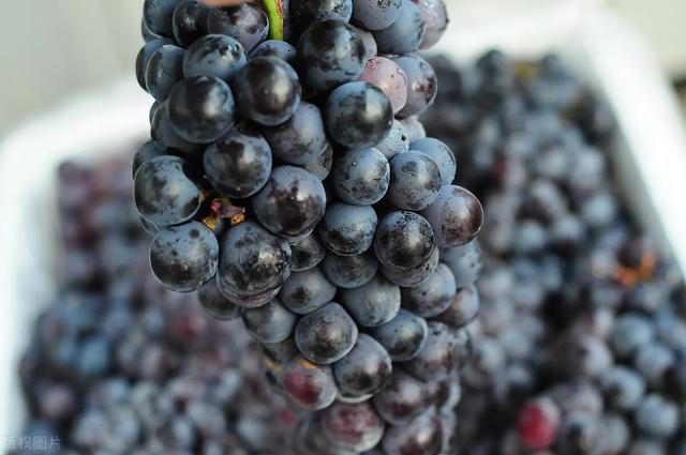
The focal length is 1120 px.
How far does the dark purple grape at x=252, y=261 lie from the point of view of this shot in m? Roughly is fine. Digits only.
0.28
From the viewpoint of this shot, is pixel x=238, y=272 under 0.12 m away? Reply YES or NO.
NO
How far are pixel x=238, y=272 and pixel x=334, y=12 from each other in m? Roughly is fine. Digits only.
0.07
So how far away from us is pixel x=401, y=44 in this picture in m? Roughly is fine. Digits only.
0.30
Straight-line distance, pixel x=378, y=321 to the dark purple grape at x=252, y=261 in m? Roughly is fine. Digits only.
0.05
